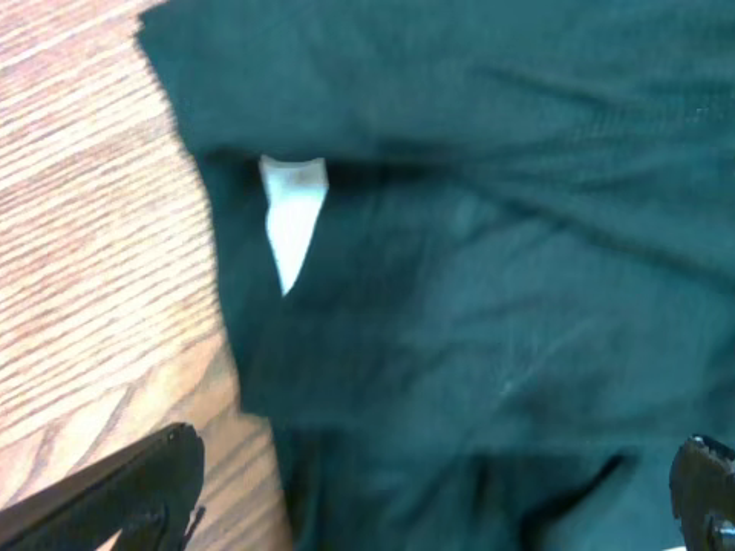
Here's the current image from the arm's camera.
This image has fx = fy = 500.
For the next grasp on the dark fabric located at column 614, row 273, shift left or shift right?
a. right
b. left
a
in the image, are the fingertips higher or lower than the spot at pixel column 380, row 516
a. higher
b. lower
a
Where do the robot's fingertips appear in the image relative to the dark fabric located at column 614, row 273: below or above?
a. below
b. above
a
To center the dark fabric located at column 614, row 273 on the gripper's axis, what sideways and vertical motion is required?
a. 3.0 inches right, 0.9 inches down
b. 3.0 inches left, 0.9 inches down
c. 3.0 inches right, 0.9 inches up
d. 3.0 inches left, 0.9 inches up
a
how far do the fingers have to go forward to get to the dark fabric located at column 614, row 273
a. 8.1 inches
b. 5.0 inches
b
